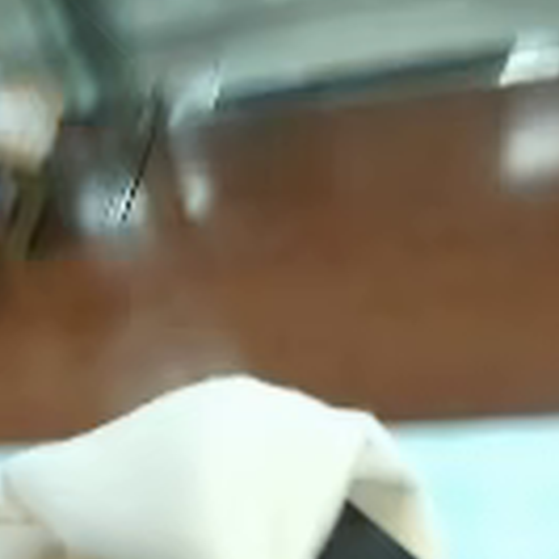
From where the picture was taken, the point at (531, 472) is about 726 millimeters away.
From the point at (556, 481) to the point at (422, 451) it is 106 millimeters.
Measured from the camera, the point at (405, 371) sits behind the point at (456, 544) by 201 millimeters.
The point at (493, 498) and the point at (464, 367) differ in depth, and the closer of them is the point at (493, 498).
